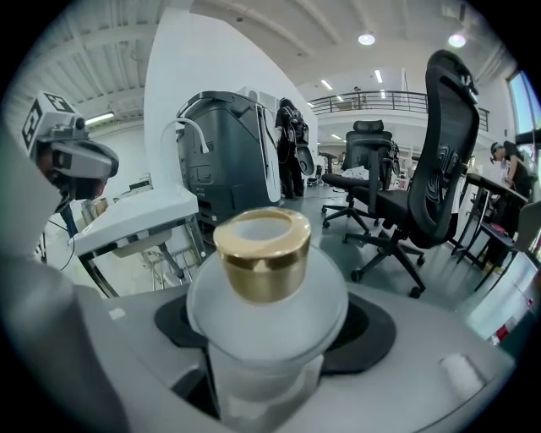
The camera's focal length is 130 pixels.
- Relative to the camera, is pixel (297, 112) nearer than pixel (176, 160)? Return a boolean.
= False
- closer one? pixel (303, 177) / pixel (160, 209)
= pixel (160, 209)
- quick q: pixel (243, 139) under 100 centimetres from the cam? Return a boolean.
= True
- Range to pixel (270, 164)? Give it in cm. Digits only.
= 93.7
- How far into the scene is pixel (281, 137), counting from the camera? Give it in cm. Digits only.
= 155.7
